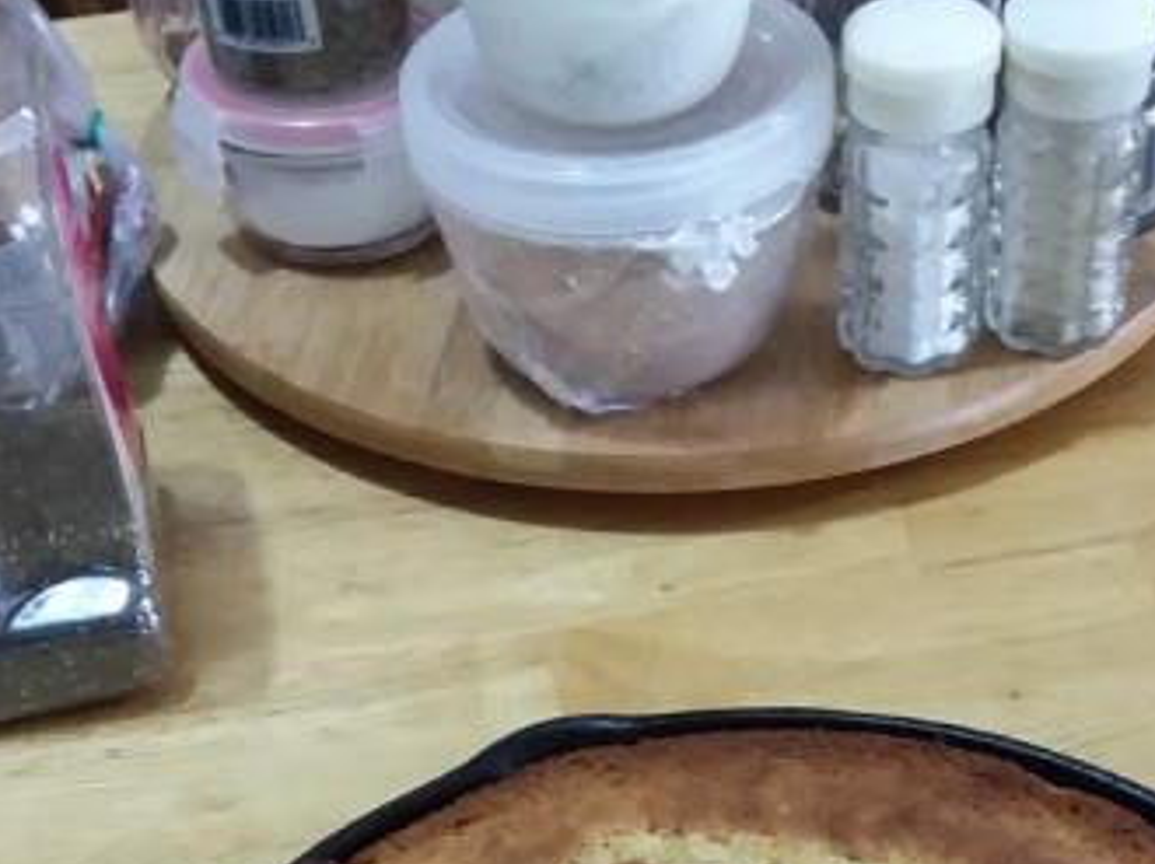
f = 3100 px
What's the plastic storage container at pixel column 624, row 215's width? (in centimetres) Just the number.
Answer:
9.9
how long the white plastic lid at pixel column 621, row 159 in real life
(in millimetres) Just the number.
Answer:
111
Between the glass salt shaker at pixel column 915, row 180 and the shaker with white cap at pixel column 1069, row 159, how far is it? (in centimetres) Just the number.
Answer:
4.4
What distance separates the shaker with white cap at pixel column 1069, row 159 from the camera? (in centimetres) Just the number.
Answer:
83.7
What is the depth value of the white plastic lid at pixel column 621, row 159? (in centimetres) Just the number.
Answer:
81.3
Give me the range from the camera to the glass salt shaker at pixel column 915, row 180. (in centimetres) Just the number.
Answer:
82.7
